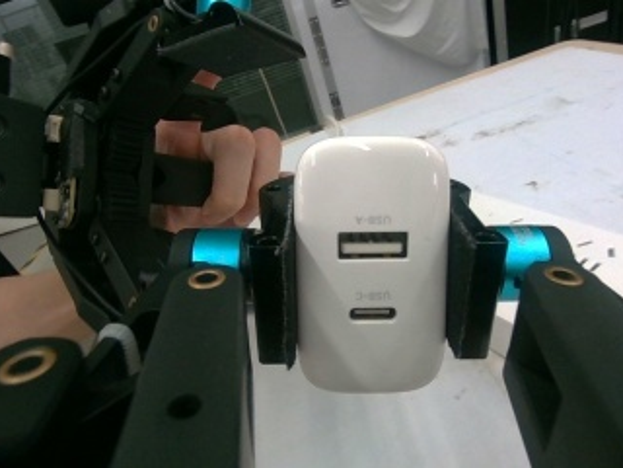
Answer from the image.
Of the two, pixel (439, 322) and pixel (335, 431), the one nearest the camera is pixel (439, 322).
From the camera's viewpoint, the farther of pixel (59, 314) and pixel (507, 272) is pixel (59, 314).
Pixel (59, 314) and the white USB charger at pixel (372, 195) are 301 millimetres apart.
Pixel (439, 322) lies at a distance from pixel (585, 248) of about 167 millimetres.
